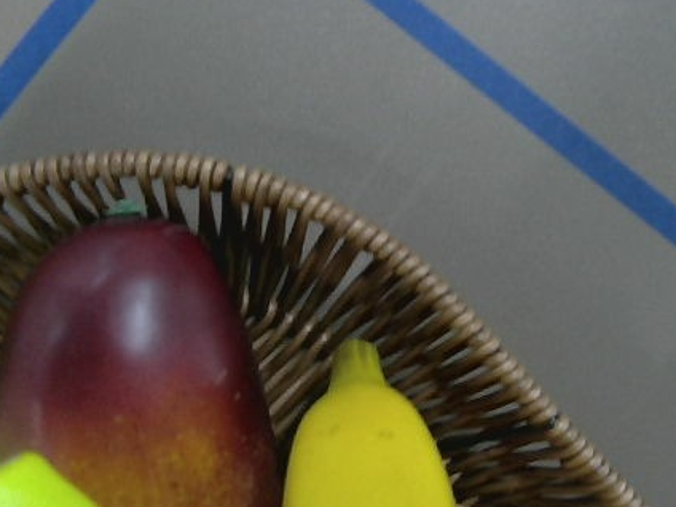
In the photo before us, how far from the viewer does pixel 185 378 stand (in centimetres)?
15.7

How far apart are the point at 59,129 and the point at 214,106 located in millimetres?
47

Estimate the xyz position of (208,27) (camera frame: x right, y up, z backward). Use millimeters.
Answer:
(-39, 68, -218)

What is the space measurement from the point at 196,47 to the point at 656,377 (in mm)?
172

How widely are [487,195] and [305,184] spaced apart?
0.181ft

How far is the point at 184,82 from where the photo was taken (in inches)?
8.66

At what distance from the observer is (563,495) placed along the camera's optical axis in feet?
0.606

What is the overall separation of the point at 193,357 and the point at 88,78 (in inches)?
4.19

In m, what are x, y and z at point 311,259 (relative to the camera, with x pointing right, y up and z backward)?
(-0.007, -0.001, -0.196)

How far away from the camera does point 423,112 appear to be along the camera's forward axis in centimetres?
21.9

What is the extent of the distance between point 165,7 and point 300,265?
90mm

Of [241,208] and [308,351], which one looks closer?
[241,208]

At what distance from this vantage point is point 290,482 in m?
0.147

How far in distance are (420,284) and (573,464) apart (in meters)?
0.057

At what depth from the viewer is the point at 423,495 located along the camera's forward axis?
135 millimetres

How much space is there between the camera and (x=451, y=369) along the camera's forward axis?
191 mm

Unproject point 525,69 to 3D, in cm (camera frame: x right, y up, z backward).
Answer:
(5.6, 5.5, -21.7)

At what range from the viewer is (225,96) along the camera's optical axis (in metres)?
0.220

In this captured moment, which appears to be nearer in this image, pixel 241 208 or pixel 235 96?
pixel 241 208

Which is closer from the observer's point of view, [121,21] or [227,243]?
[227,243]

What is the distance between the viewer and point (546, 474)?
0.612 feet
